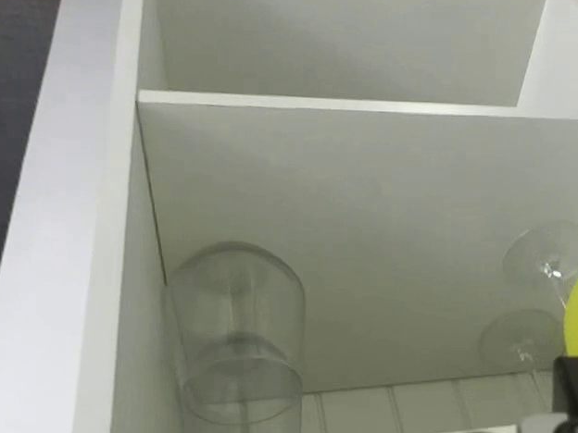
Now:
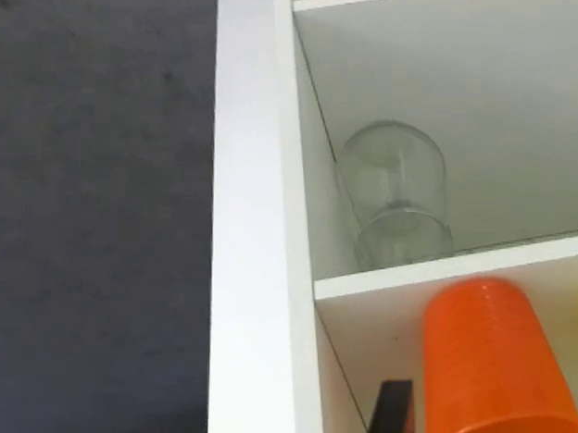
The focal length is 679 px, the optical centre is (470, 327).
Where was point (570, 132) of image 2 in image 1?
[448, 279]
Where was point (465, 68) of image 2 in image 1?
[342, 196]
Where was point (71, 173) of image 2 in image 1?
out of view
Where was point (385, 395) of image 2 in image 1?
on the gripper
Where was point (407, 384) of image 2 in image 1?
on the gripper
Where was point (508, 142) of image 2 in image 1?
[379, 282]
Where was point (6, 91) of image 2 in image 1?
out of view
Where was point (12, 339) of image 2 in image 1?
out of view
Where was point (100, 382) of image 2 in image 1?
out of view
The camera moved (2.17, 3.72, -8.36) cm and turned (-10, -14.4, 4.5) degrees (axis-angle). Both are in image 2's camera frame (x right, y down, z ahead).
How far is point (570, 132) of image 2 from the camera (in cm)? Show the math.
Same point in image 1: (448, 279)
Lens distortion: small
Corrected for the turn = (448, 279) rotated by (10, 14.4, -4.5) degrees = (614, 149)
Shift in x = 614 − 570 = 44 px
Pixels from centre = 614 − 470 = 144 px
Depth = (focal length × move right − pixels from centre × move ahead) / shift = (679 × 2.17 − 144 × (-8.36)) / 44 = (1473.43 − (-1203.84)) / 44 = 2677.27 / 44 = 60.8 cm
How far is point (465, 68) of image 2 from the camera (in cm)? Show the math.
Same point in image 1: (342, 196)
Lens distortion: small
Corrected for the turn = (342, 196) rotated by (10, 14.4, -4.5) degrees = (497, 75)
Shift in x = 497 − 465 = 32 px
Pixels from centre = 497 − 470 = 27 px
Depth = (focal length × move right − pixels from centre × move ahead) / shift = (679 × 2.17 − 27 × (-8.36)) / 32 = (1473.43 − (-225.72)) / 32 = 1699.15 / 32 = 53.1 cm
